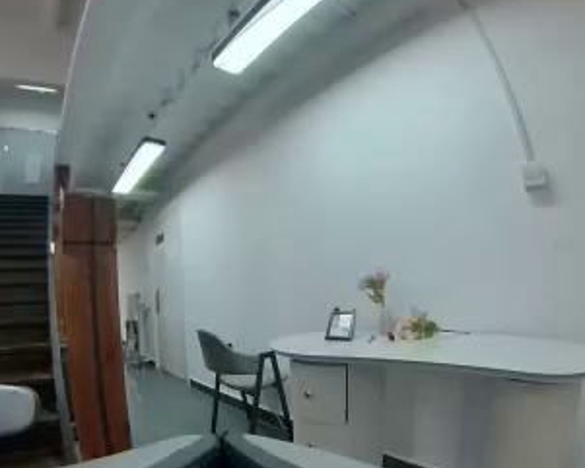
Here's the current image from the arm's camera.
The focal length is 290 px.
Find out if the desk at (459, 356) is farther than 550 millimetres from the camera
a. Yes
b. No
a
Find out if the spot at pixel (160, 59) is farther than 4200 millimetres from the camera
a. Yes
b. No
b
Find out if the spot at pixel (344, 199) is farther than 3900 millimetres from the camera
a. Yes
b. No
b
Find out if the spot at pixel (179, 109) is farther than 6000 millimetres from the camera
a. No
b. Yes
a
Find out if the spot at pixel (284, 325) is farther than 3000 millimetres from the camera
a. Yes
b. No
b
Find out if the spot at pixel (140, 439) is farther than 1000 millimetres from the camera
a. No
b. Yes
b
